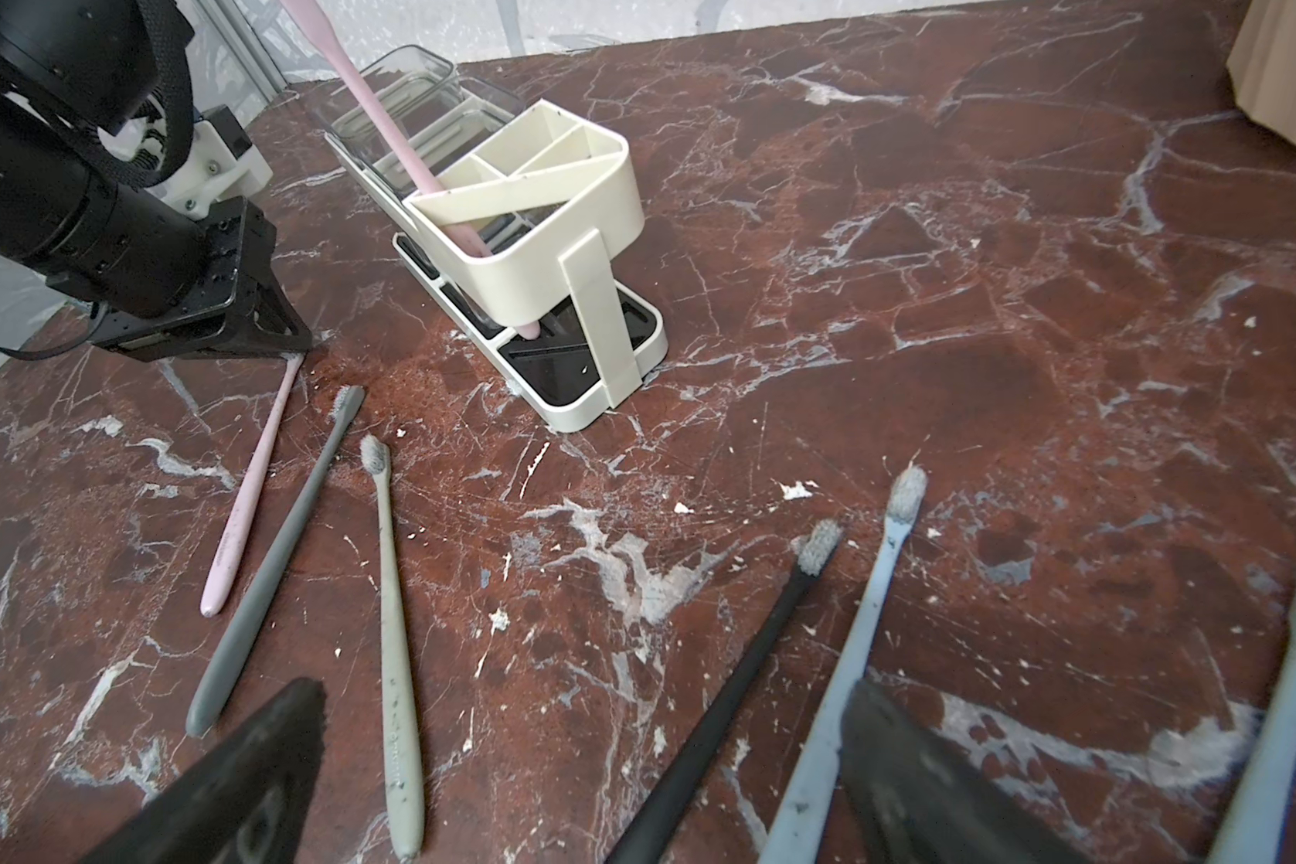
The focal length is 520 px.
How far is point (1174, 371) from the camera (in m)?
0.215
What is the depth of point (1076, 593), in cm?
18.5
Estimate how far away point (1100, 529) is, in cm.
19.3
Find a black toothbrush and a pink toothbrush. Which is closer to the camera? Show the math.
Black toothbrush: at (658, 817), depth ~ 17.9 cm
Pink toothbrush: at (241, 518), depth ~ 30.3 cm
Compare the depths: 17.9 < 30.3
Answer: black toothbrush
